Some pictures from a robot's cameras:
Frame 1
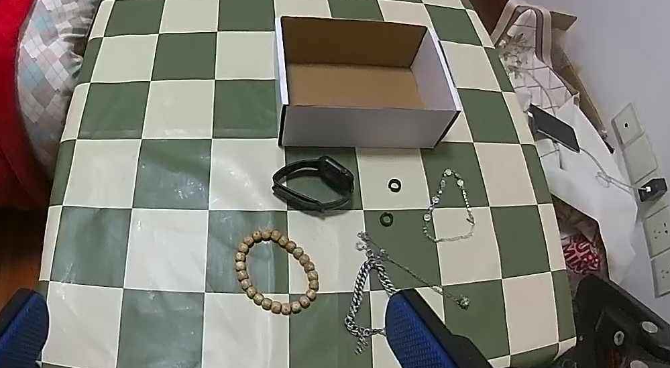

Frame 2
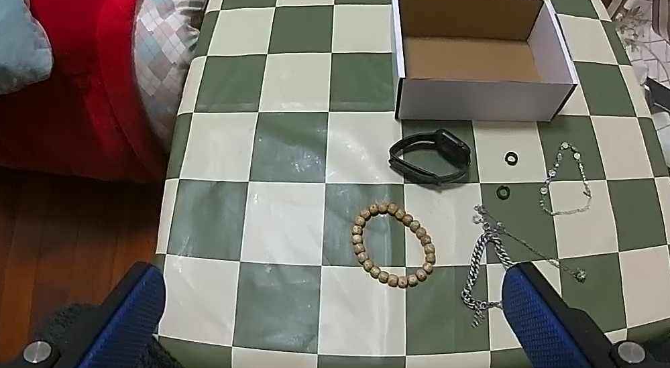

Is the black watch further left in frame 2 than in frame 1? No.
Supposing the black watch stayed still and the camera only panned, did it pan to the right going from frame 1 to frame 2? No.
